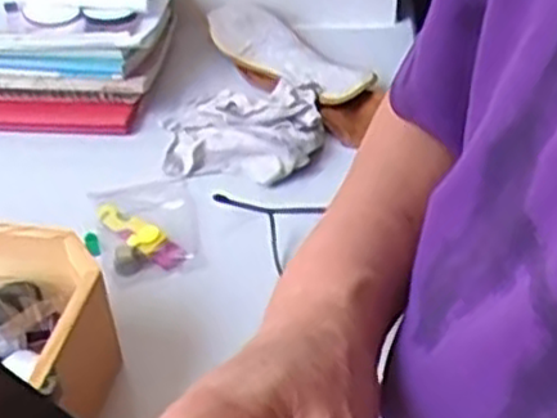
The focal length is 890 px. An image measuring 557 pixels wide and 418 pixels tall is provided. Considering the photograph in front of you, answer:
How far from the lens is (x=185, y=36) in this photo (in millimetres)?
946

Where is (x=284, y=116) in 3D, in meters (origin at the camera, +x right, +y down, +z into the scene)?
(0.006, -0.082, 0.793)

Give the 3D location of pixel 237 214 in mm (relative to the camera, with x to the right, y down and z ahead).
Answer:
(-34, 4, 728)

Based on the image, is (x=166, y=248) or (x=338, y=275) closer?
(x=338, y=275)

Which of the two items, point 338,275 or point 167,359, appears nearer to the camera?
point 338,275

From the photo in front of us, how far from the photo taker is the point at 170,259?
2.214ft

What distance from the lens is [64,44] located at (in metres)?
0.852

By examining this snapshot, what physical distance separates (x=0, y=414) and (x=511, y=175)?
1.295 ft

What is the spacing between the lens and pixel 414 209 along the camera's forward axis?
0.358m

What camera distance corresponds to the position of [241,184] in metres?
0.770

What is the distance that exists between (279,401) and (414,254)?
0.332 feet

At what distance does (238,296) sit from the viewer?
0.671 metres

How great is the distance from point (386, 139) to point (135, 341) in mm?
284

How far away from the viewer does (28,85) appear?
2.863 ft

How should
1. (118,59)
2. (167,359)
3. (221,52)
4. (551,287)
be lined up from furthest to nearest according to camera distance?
(221,52) > (118,59) > (167,359) > (551,287)

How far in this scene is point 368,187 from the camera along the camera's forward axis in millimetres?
378

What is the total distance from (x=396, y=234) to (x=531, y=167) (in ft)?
0.311

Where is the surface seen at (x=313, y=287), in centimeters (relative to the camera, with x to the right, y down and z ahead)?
(1.2, 2.8, 31.8)

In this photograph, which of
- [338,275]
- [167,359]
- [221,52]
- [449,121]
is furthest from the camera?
[221,52]

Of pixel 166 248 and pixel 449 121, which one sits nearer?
pixel 449 121

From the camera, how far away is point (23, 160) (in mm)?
880

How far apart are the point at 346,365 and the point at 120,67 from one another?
613 millimetres

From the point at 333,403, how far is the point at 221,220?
46.2cm
